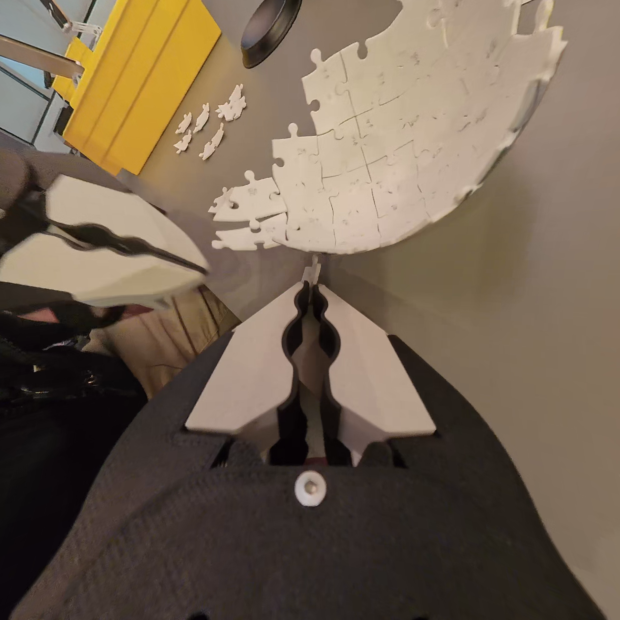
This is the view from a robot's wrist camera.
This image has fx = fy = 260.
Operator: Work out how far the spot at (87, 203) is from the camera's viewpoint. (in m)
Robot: Roughly 0.132 meters from the viewpoint.
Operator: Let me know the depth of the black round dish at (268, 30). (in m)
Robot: I'd say 0.275 meters.
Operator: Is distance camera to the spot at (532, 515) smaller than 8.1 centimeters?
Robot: yes
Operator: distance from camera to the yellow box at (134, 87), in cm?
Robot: 38.7 centimeters.
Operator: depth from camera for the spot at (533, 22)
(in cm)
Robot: I'd estimate 12.8 centimeters.
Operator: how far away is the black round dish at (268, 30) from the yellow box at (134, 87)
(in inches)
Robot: Around 9.7 inches.
